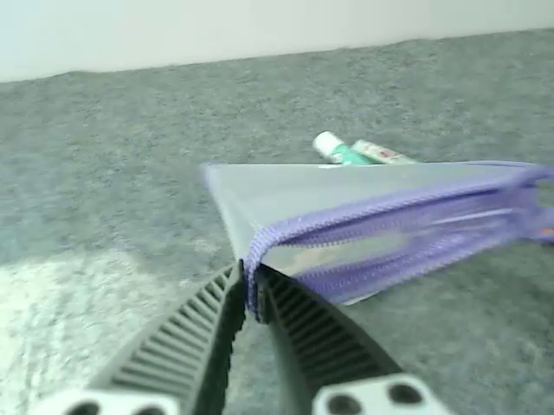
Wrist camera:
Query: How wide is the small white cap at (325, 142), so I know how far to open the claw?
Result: 2.0 centimetres
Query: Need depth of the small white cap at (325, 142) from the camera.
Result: 35.1 centimetres
